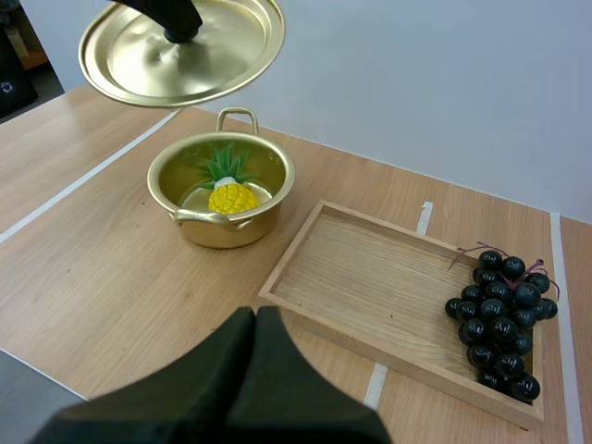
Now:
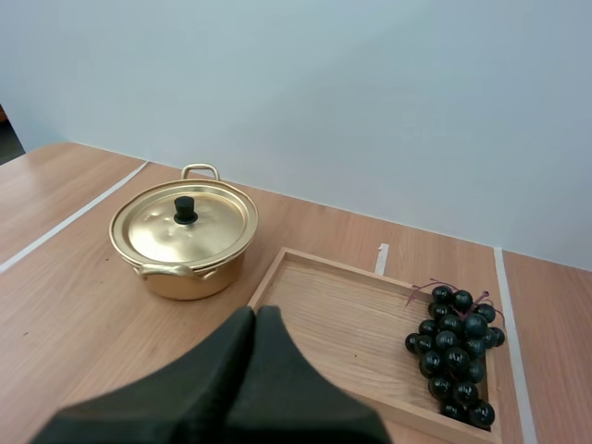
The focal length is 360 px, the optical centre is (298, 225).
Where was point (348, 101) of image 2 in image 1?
[402, 40]
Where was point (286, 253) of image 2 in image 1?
[324, 206]
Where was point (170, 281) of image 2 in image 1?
[205, 228]
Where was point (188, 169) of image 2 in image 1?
[224, 113]
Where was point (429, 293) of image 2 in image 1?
[476, 258]
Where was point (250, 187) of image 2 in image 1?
[288, 135]
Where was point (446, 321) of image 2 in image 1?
[493, 288]
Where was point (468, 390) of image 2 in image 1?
[513, 362]
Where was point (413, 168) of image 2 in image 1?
[470, 120]
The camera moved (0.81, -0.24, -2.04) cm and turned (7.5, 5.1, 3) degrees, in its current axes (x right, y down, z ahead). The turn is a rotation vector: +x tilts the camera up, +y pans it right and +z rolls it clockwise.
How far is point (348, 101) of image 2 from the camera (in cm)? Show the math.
In image 1: (402, 40)
Lens distortion: small
Corrected for the turn = (402, 40) rotated by (-7.5, -5.1, -3) degrees = (355, 95)
Disparity in x = 355 - 348 = 7 px, too small to triangulate
Depth by eye ~ 48.4 cm
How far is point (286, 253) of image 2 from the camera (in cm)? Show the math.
In image 1: (324, 206)
Lens distortion: small
Corrected for the turn = (324, 206) rotated by (-7.5, -5.1, -3) degrees = (292, 253)
Disparity in x = 292 - 286 = 6 px, too small to triangulate
Depth by eye ~ 46.9 cm
